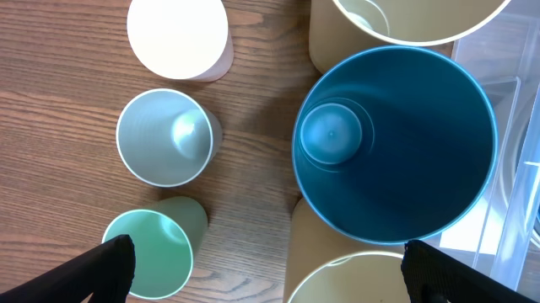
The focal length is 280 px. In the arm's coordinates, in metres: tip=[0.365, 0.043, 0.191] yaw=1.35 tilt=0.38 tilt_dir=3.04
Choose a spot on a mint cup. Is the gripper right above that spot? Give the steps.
Mint cup: at (165, 227)
Going straight down, the gripper lands at: (279, 169)
Offset right in the image ≈ -0.125 m
Offset up in the image ≈ -0.068 m
Image right, in the arm's axes = (cos(yaw), sin(yaw)) = (cos(1.35), sin(1.35)) = (0.219, 0.976)
Image up, in the arm's axes = (-sin(yaw), cos(yaw)) = (-0.976, 0.219)
Move = offset right × image right + offset up × image up = -0.125 × (0.219, 0.976) + (-0.068) × (-0.976, 0.219) = (0.039, -0.137) m
Goal = tip + move = (0.365, 0.043) + (0.039, -0.137) = (0.404, -0.094) m
Distance to move = √(0.039² + (-0.137)²) = 0.142 m
Lined up (within 0.02 m)? 0.142 ≥ 0.02, so no
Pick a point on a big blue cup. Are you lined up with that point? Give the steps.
Big blue cup: at (394, 137)
Going straight down, the gripper lands at: (279, 169)
Offset right in the image ≈ 0.091 m
Offset up in the image ≈ 0.037 m
Image right, in the arm's axes = (cos(yaw), sin(yaw)) = (cos(1.35), sin(1.35)) = (0.219, 0.976)
Image up, in the arm's axes = (-sin(yaw), cos(yaw)) = (-0.976, 0.219)
Move = offset right × image right + offset up × image up = 0.091 × (0.219, 0.976) + 0.037 × (-0.976, 0.219) = (-0.016, 0.097) m
Goal = tip + move = (0.365, 0.043) + (-0.016, 0.097) = (0.349, 0.140) m
Distance to move = √((-0.016)² + 0.097²) = 0.098 m
Lined up (within 0.02 m)? 0.098 ≥ 0.02, so no
